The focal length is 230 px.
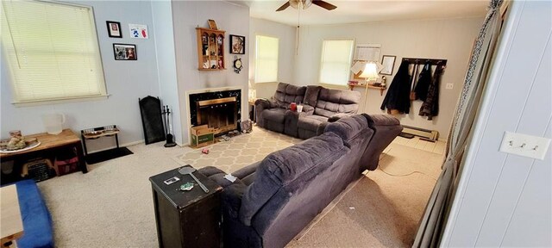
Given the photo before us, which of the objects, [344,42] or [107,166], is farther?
[344,42]

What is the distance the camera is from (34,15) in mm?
2746

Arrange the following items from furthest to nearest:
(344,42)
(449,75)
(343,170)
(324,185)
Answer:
(344,42) > (449,75) > (343,170) > (324,185)

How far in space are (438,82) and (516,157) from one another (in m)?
4.13

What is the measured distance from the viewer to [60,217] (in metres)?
2.16

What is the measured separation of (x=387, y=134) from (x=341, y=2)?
7.43 feet

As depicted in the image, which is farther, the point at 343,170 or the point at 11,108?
the point at 11,108

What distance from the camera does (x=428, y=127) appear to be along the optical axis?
4988 mm

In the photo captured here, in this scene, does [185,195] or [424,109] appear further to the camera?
[424,109]

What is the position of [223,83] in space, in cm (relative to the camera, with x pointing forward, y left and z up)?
(429, 97, 74)

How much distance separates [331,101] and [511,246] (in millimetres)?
3792

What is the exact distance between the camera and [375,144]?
2.64 m

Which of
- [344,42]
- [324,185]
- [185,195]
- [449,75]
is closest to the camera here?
[185,195]

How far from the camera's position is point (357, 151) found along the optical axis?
7.37 feet

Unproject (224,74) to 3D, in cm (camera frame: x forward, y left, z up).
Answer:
(426, 94, 91)

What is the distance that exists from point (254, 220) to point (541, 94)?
1.66 meters

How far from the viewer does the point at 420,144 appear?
14.9 ft

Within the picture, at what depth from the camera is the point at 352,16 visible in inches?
189

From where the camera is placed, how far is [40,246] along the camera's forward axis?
169 centimetres

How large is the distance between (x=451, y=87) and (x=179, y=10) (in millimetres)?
5116

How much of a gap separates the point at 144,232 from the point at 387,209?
7.80 feet

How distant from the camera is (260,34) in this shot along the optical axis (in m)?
5.48

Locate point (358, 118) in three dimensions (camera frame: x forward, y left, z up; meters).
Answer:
(2.23, -0.79, 0.05)
